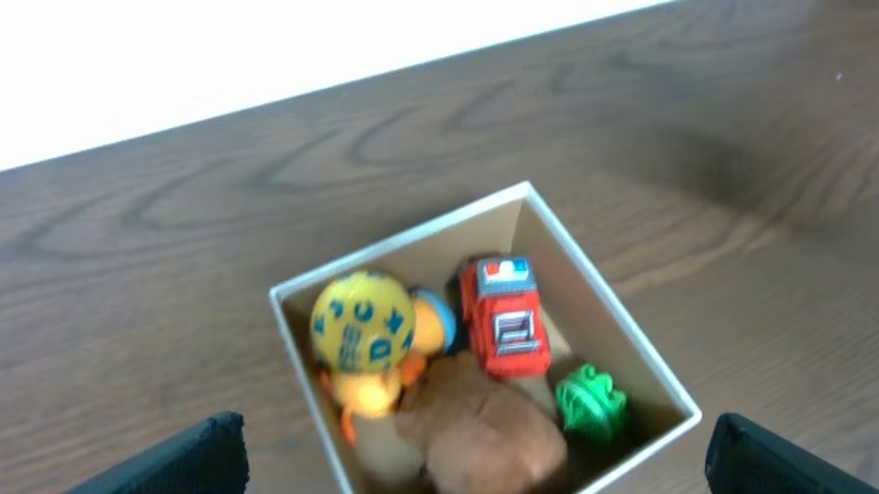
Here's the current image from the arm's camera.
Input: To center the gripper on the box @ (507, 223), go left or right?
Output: right
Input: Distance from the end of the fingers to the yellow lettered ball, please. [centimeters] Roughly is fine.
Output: 19
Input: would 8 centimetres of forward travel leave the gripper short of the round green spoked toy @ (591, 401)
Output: Yes
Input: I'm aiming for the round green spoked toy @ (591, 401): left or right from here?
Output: right
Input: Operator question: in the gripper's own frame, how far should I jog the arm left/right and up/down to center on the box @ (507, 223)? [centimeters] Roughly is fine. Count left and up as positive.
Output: [-3, -6]
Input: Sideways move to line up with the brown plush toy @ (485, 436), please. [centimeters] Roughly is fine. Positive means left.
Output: -1
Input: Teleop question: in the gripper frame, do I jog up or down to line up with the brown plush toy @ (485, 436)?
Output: down
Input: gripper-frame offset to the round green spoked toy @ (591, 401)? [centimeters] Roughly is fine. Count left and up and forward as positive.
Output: [-8, -15, 18]
